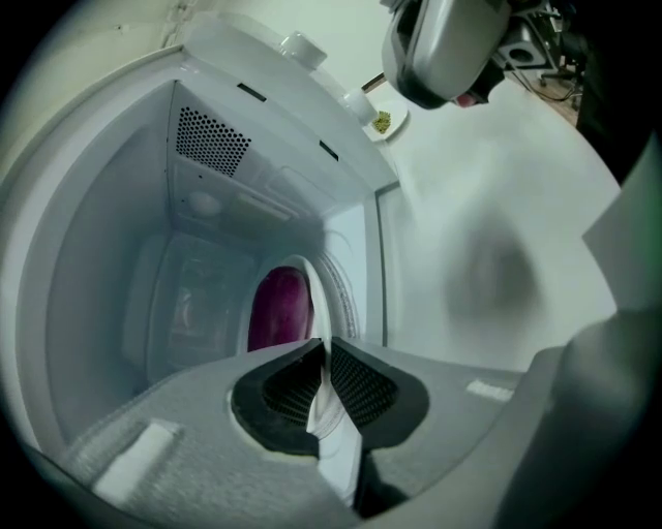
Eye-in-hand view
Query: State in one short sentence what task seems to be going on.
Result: A gripper seems to be moving a plate with a purple item into or out of a microwave.
Query: Looking at this photo, what's the depth of the purple eggplant at (279,309)?
Result: About 13.9 cm.
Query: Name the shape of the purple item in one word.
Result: Oval
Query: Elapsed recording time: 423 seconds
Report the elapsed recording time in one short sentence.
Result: The elapsed recording time is 423 seconds.
Query: What distance is the spot at pixel (303,323) from the camera at?
Result: About 14.1 cm.
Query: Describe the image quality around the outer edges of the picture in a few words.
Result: Dark corners with fisheye distortion
